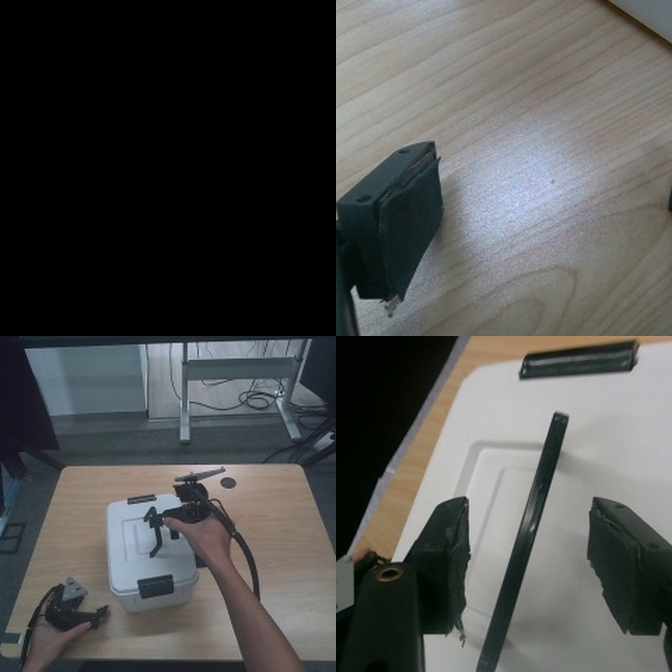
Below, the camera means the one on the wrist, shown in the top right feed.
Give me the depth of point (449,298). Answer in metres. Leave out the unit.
0.099

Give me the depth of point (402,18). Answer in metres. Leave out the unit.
0.142

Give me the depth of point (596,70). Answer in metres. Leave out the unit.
0.124

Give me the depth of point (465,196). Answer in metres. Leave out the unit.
0.111

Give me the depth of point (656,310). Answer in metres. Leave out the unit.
0.091

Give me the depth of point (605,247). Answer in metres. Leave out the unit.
0.099

